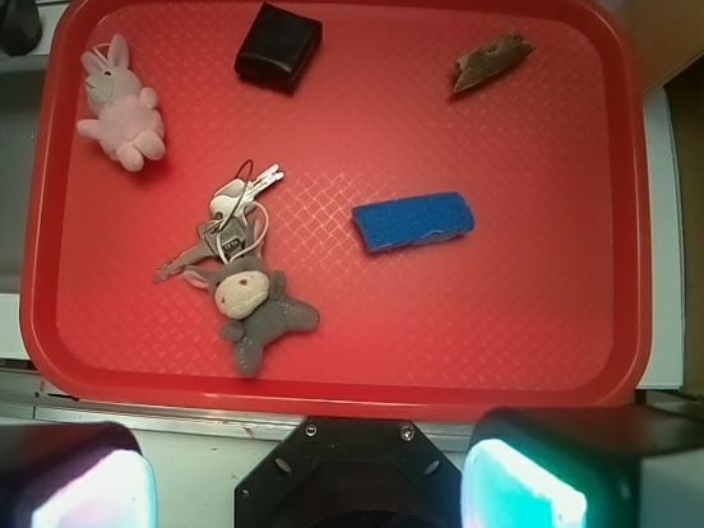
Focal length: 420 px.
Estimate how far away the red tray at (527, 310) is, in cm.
27.6
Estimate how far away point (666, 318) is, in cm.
26.7
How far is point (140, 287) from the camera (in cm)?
27.6
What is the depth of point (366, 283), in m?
0.272
